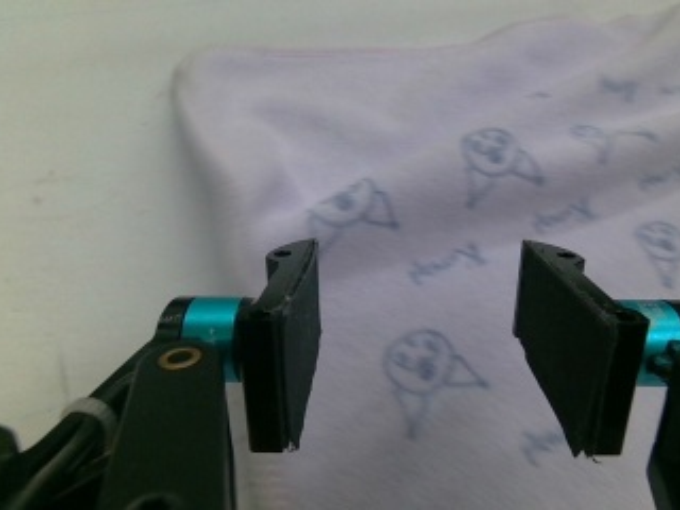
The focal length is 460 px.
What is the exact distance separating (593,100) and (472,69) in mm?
60

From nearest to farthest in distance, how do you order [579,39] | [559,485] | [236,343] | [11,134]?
[236,343] < [559,485] < [11,134] < [579,39]

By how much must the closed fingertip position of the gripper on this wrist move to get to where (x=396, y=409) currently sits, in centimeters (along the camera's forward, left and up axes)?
(1.0, 0.4, -3.5)

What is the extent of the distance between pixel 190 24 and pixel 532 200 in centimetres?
17.1

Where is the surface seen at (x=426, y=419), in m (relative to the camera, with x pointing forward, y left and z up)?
(0.121, -0.023, -0.044)

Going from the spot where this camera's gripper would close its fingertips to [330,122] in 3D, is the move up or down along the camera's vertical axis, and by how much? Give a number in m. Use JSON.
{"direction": "up", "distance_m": 0.059}

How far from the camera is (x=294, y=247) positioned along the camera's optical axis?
0.321ft

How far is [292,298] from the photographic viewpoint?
77mm

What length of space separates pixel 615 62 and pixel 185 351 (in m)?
0.26

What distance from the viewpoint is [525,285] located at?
0.311 ft

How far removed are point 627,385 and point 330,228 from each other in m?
0.10

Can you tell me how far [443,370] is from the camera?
0.13 metres

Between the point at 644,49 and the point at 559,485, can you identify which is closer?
the point at 559,485

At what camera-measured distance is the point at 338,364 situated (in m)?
0.13

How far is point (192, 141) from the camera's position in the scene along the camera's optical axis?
17.2cm

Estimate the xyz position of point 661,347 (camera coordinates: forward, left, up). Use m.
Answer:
(0.070, -0.052, -0.015)

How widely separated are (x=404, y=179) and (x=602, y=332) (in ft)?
0.36

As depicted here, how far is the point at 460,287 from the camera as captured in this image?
14.5 cm

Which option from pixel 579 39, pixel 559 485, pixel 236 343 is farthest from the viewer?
pixel 579 39

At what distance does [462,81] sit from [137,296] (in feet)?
0.54

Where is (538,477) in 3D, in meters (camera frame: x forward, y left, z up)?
(0.114, -0.051, -0.057)

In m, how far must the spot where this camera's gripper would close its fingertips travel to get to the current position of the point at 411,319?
0.03

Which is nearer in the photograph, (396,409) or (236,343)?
(236,343)

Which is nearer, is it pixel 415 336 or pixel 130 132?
pixel 415 336

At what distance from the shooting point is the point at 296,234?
0.496 feet

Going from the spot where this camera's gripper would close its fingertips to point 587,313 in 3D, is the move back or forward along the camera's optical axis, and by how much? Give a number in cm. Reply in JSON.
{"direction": "back", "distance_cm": 4.0}

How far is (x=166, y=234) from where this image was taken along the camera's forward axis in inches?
5.84
